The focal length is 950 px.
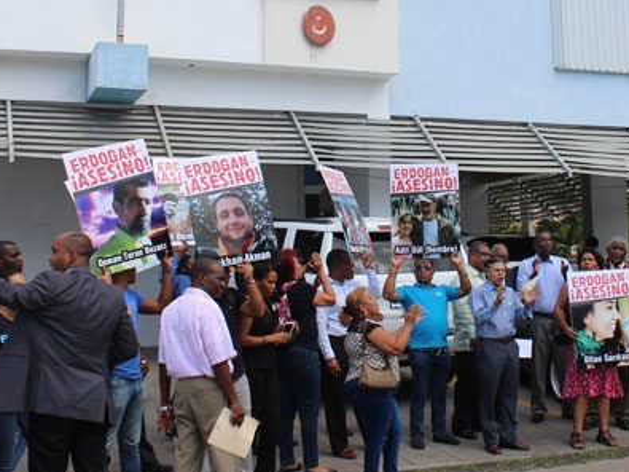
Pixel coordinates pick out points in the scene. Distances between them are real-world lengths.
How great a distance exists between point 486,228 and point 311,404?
46.5 ft

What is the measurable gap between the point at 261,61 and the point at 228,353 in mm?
8317

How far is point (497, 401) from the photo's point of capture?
910cm

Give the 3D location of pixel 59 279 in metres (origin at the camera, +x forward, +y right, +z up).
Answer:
(5.32, -1.38, -0.23)

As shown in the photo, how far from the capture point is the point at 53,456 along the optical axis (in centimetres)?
535

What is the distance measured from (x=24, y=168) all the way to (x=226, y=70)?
3262 millimetres

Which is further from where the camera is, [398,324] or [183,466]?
[398,324]

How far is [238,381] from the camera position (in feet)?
22.2

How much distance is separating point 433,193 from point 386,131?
515 cm

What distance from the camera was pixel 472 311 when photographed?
30.2 ft

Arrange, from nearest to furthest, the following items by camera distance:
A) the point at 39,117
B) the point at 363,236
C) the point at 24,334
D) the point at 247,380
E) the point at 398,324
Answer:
the point at 24,334 < the point at 247,380 < the point at 363,236 < the point at 398,324 < the point at 39,117

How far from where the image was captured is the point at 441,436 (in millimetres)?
9237

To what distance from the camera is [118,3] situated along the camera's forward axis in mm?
12942

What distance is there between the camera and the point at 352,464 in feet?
27.8

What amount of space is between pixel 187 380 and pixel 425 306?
329 cm

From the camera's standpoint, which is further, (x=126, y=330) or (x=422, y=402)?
(x=422, y=402)

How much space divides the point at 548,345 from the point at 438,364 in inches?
66.5

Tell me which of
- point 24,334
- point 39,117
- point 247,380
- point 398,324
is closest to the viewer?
point 24,334

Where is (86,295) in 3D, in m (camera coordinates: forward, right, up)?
(5.38, -1.25, -0.33)

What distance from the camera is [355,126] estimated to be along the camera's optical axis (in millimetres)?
14205

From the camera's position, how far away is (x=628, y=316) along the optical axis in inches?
359

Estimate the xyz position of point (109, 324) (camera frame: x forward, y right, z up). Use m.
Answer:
(5.46, -1.15, -0.49)

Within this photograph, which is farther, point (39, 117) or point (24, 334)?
point (39, 117)
